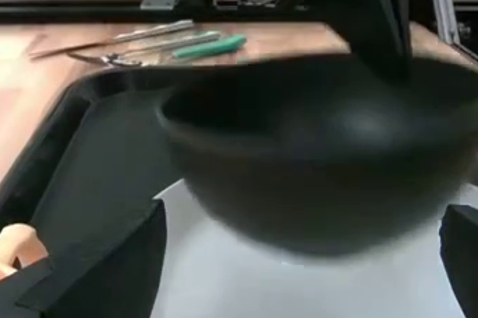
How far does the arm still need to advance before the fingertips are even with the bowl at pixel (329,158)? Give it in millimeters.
35 millimeters
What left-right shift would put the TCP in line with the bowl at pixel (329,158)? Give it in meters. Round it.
0.01 meters to the right
